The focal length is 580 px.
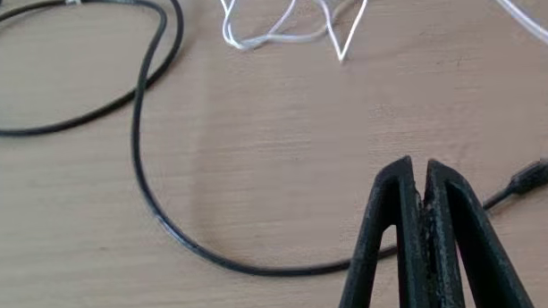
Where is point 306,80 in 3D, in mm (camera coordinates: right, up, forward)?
(27, 59, 478)

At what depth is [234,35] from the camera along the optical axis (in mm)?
547

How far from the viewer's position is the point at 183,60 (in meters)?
0.53

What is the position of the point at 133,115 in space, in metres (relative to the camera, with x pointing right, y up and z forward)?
(-0.102, 0.028, 0.459)

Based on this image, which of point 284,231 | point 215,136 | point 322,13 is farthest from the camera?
point 322,13

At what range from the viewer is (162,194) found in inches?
16.52

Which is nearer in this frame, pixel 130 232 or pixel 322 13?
pixel 130 232

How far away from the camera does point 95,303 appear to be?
0.37 metres

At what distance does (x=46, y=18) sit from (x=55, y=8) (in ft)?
0.06

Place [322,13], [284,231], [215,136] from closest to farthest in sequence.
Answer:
[284,231]
[215,136]
[322,13]

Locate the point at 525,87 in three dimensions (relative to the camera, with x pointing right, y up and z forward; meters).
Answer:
(0.188, 0.051, 0.418)

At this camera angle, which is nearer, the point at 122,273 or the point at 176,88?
the point at 122,273

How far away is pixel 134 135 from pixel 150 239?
8.5 centimetres

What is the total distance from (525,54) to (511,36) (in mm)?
27

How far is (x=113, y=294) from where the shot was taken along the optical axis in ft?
1.21

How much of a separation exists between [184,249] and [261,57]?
0.20m

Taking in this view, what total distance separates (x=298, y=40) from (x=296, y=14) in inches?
1.64

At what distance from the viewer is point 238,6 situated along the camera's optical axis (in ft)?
1.91

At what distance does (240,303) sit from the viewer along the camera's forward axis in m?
0.34

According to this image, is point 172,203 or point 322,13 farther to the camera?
point 322,13

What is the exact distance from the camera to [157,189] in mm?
423

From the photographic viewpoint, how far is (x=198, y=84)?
0.51 meters

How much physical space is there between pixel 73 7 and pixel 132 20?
7.9cm
